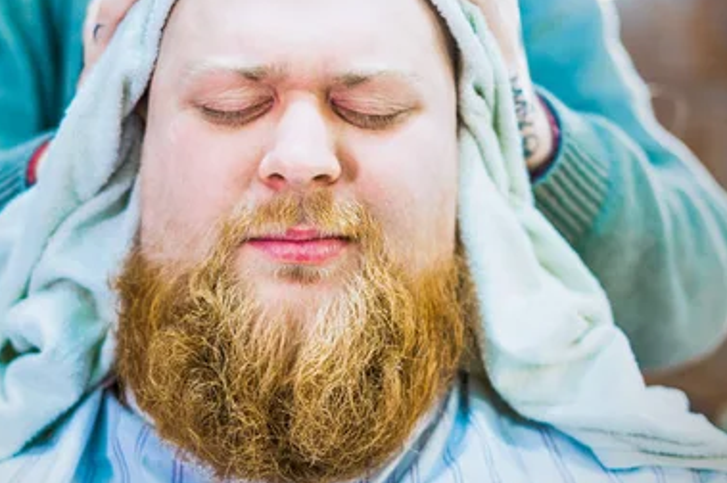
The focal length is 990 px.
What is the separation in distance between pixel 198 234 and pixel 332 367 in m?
0.13

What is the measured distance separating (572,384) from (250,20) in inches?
13.8

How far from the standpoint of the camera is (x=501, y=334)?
73cm

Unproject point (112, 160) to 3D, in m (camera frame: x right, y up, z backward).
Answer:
(-0.18, 0.06, -0.71)

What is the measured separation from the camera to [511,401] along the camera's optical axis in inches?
29.7

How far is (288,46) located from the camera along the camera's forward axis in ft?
2.17

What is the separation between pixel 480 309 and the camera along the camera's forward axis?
2.44 ft

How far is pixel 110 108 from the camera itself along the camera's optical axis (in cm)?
70

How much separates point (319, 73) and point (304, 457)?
0.86 feet

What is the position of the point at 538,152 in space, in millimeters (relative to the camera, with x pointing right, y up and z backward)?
(132, 68, -761)

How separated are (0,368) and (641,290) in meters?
0.50

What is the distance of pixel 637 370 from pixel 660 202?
0.14m

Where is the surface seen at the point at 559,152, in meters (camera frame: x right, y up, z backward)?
(0.15, 0.07, -0.76)

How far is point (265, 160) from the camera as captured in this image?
0.66 m

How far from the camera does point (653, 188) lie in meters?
0.79

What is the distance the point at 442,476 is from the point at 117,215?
309 mm

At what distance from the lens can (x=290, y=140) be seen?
0.65 m

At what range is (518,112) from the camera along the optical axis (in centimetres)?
75
